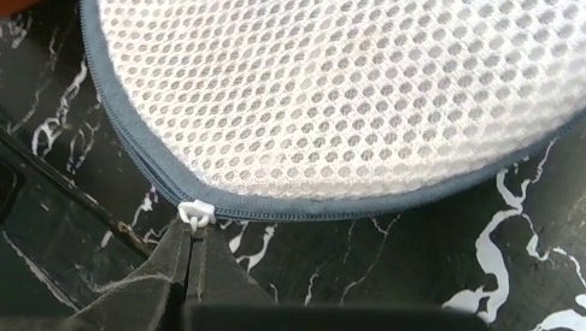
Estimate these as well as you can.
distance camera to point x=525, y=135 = 12cm
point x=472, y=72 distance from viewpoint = 12cm
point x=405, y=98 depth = 13cm
